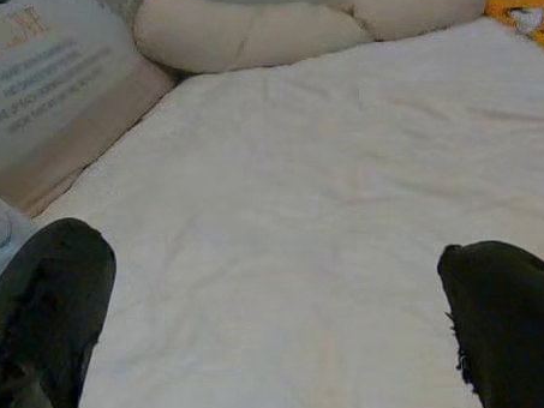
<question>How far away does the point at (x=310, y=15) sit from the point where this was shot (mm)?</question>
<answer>~1031 mm</answer>
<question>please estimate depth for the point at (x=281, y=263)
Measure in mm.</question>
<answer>~437 mm</answer>
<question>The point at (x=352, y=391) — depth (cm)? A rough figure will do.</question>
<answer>~31 cm</answer>
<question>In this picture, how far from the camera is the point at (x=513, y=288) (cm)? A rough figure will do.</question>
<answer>~8 cm</answer>
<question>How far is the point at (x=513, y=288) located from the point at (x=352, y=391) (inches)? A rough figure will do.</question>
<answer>~10 in</answer>
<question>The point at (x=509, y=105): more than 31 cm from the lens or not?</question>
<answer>Yes</answer>
